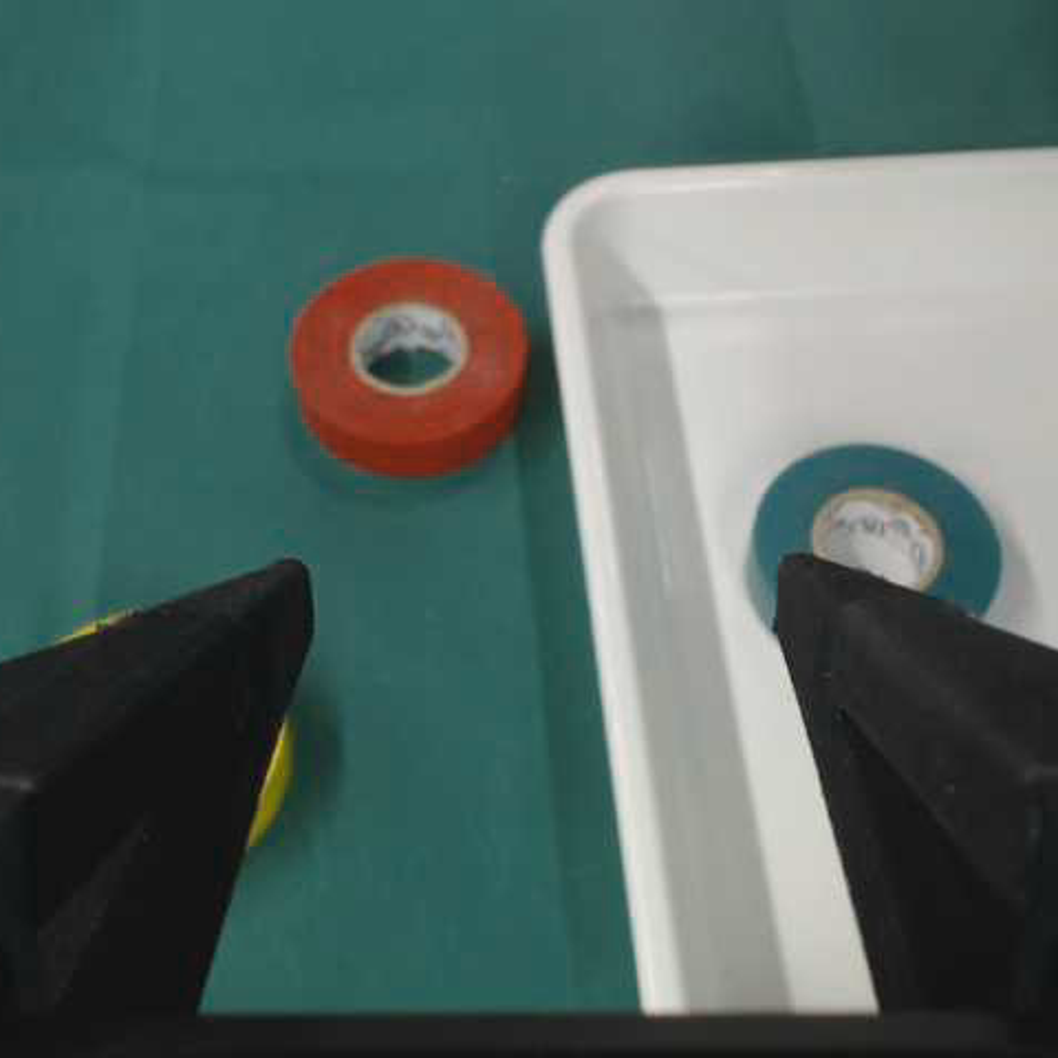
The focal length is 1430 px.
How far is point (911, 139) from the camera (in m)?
0.508
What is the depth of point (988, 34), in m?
0.533
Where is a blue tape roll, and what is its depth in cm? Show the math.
Position in the image: (871, 508)
Opposite edges: (754, 536), (991, 526)
Size in the image = √((991 − 754)² + (536 − 526)²) = 237 px
Physical size ≈ 6.8 cm
Depth = focal length × physical size / size in the image = 1430 × 6.8 / 237 = 41.0 cm
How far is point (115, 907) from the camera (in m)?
0.122
